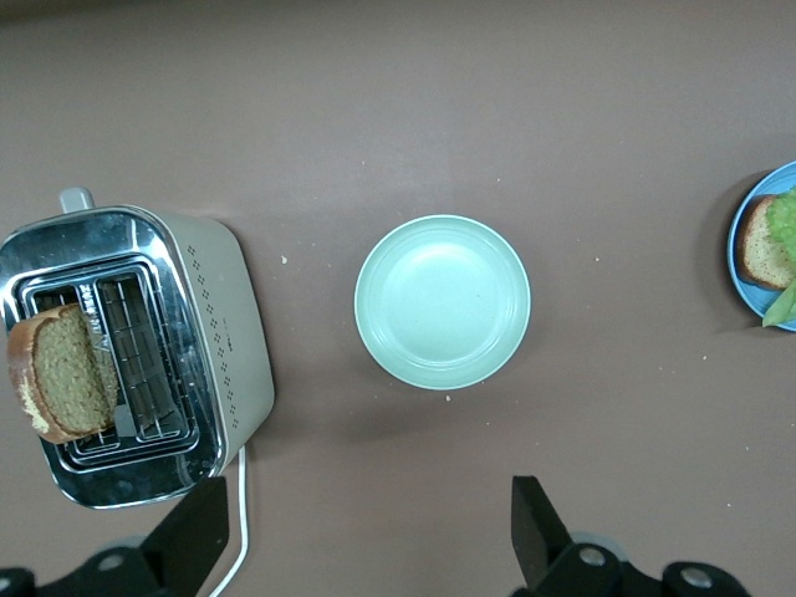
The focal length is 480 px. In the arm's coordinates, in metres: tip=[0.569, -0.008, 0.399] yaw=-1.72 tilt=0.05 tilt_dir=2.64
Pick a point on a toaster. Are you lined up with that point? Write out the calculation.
Toaster: pixel (158, 280)
Where the gripper would land: (398, 312)
Gap right in the image: about -0.185 m
Gap up in the image: about 0.056 m
Image right, in the arm's axes = (cos(yaw), sin(yaw)) = (cos(-1.72), sin(-1.72)) = (-0.149, -0.989)
Image up, in the arm's axes = (-sin(yaw), cos(yaw)) = (0.989, -0.149)
Move = gap right * image right + gap up * image up = -0.185 * (-0.149, -0.989) + 0.056 * (0.989, -0.149) = (0.083, 0.175) m
Target = tip + move = (0.569, -0.008) + (0.083, 0.175) = (0.652, 0.167) m
Distance to move = sqrt(0.083^2 + 0.175^2) = 0.194 m
Lined up (within 0.02 m)? 0.194 >= 0.02, so no
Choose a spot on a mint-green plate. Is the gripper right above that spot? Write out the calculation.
Mint-green plate: pixel (443, 289)
Where the gripper would land: (398, 312)
Gap right in the image: about 0.052 m
Gap up in the image: about 0.026 m
Image right, in the arm's axes = (cos(yaw), sin(yaw)) = (cos(-1.72), sin(-1.72)) = (-0.149, -0.989)
Image up, in the arm's axes = (-sin(yaw), cos(yaw)) = (0.989, -0.149)
Move = gap right * image right + gap up * image up = 0.052 * (-0.149, -0.989) + 0.026 * (0.989, -0.149) = (0.018, -0.055) m
Target = tip + move = (0.569, -0.008) + (0.018, -0.055) = (0.587, -0.063) m
Distance to move = sqrt(0.018^2 + (-0.055)^2) = 0.058 m
Lined up (within 0.02 m)? 0.058 >= 0.02, so no
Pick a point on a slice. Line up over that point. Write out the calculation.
Slice: pixel (67, 397)
Where the gripper would land: (398, 312)
Gap right in the image: about -0.251 m
Gap up in the image: about -0.031 m
Image right, in the arm's axes = (cos(yaw), sin(yaw)) = (cos(-1.72), sin(-1.72)) = (-0.149, -0.989)
Image up, in the arm's axes = (-sin(yaw), cos(yaw)) = (0.989, -0.149)
Move = gap right * image right + gap up * image up = -0.251 * (-0.149, -0.989) + (-0.031) * (0.989, -0.149) = (0.007, 0.253) m
Target = tip + move = (0.569, -0.008) + (0.007, 0.253) = (0.576, 0.245) m
Distance to move = sqrt(0.007^2 + 0.253^2) = 0.253 m
Lined up already (within 0.02 m)? 0.253 >= 0.02, so no
